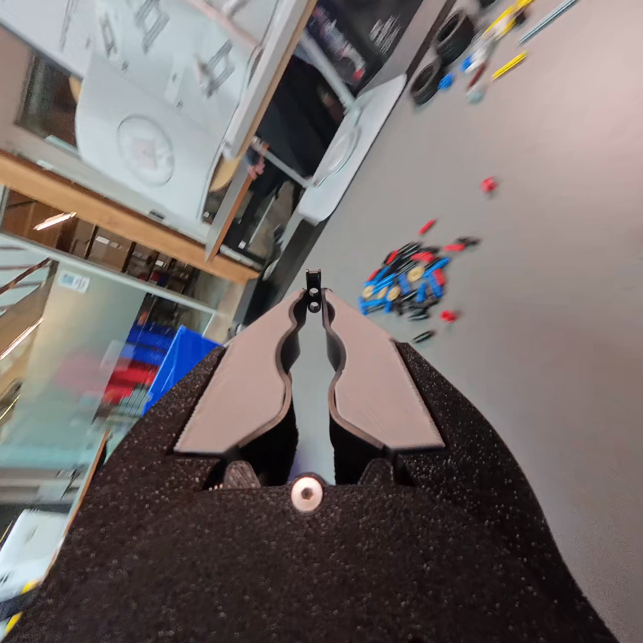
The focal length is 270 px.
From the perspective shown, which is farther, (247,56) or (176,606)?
(247,56)

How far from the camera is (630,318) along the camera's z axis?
126mm

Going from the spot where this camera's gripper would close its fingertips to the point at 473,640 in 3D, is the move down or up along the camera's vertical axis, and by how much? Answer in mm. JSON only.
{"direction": "down", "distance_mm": 58}

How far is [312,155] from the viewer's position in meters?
1.066

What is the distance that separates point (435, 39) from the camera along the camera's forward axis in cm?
30.6

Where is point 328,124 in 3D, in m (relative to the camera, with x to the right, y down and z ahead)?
(0.026, -0.747, 1.021)

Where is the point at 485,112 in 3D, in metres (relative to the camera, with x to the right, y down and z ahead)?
(0.146, -0.186, 0.240)

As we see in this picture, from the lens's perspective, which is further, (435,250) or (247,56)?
(247,56)

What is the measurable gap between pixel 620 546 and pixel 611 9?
1.042 feet

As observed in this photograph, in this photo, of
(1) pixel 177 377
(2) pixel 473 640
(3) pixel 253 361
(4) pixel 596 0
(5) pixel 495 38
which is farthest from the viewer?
(1) pixel 177 377

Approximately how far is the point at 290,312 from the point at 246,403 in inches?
1.90

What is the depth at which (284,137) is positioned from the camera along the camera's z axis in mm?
951

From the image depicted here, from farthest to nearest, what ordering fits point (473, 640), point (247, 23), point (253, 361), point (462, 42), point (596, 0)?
point (247, 23)
point (462, 42)
point (596, 0)
point (253, 361)
point (473, 640)

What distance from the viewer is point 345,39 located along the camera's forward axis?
1.416 feet

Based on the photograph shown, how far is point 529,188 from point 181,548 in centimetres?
25.3

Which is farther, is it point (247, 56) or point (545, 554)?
point (247, 56)

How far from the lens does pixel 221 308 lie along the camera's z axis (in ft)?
12.730

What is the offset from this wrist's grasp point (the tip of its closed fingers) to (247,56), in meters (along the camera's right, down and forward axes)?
(-0.088, -0.302, 0.169)

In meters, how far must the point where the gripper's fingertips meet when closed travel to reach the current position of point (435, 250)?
0.132

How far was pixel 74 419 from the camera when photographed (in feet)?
14.193

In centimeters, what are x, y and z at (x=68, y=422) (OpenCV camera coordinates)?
(-403.6, 161.3, 430.9)

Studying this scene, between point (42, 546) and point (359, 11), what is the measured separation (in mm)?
4788

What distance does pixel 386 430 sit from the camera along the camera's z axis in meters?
0.068

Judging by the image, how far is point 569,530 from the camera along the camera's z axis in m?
0.119

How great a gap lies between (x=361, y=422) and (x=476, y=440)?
0.092ft

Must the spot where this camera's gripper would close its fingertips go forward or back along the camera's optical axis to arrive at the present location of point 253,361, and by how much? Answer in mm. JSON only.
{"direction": "back", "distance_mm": 63}

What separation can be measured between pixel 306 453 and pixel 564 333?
236 millimetres
